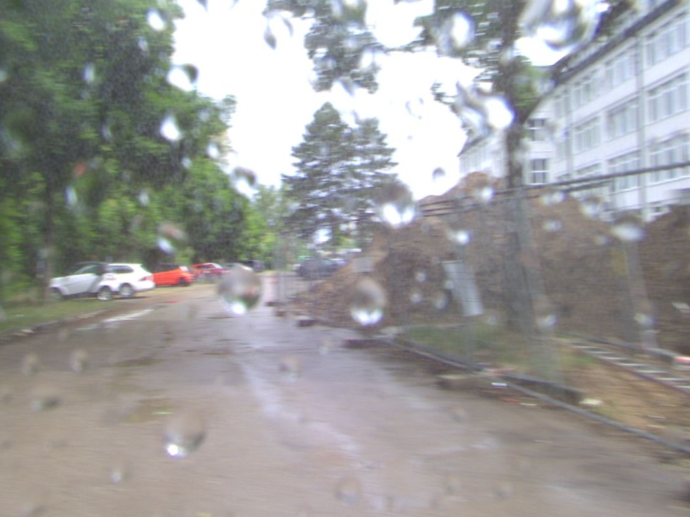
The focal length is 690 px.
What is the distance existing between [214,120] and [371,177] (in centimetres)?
5130

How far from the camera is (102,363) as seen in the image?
31.7 ft

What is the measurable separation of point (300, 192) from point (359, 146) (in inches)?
294

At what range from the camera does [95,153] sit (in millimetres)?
19320

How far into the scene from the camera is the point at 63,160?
1757 cm

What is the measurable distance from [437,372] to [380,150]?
62073 mm

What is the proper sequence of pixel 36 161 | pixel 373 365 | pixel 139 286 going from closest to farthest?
pixel 373 365, pixel 36 161, pixel 139 286

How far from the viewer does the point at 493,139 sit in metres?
77.1

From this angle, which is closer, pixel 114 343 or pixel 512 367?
pixel 512 367

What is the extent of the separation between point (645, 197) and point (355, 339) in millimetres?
46520

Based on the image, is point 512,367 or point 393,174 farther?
point 393,174

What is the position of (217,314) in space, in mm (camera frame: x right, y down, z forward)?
(-3320, 1400, 17666)

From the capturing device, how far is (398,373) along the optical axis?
8536mm

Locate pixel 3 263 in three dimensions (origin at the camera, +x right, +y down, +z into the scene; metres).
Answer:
(-12.81, 0.17, 24.99)

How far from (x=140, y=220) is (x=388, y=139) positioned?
38557mm

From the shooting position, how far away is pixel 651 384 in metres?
7.01

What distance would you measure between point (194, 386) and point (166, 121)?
42.7ft

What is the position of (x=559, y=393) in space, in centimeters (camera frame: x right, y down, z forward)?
(204, 124, 678)

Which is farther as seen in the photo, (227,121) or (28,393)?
(227,121)

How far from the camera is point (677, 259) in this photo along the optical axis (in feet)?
36.6

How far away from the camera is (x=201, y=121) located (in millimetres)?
20177

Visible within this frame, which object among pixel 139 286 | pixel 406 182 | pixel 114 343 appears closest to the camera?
pixel 114 343

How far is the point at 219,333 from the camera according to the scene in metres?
13.3
